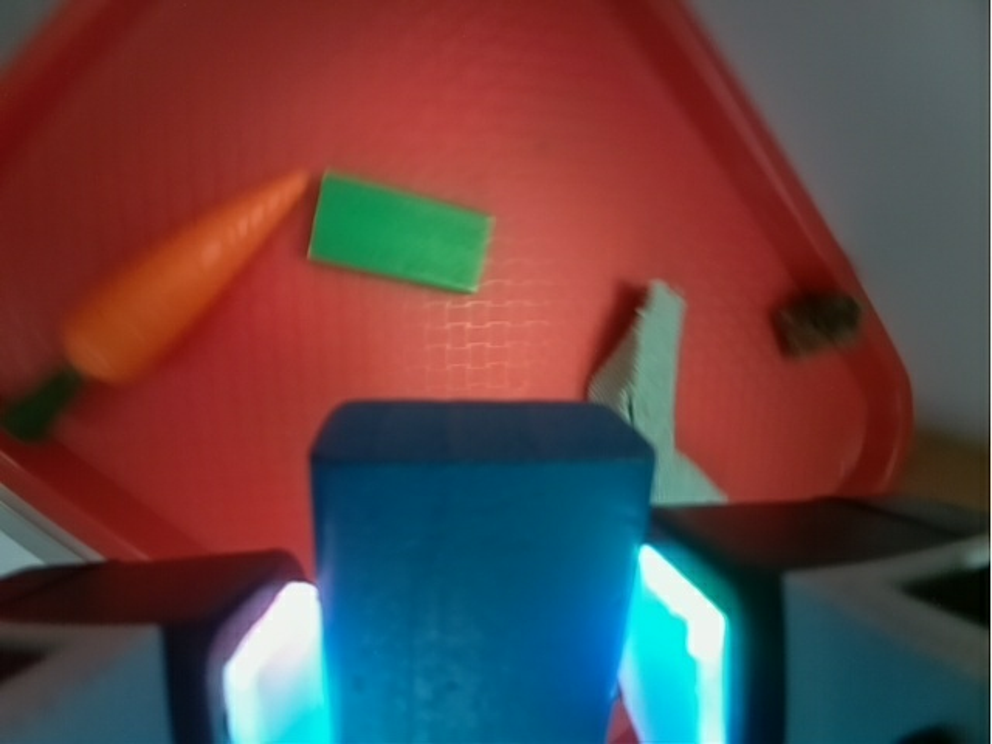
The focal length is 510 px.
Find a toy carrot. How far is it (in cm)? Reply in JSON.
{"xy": [140, 313], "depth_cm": 15.0}
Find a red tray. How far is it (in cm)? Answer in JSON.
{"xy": [591, 123], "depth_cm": 18.3}
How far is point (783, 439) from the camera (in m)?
0.240
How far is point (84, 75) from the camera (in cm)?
14.2
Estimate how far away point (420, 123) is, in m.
0.170
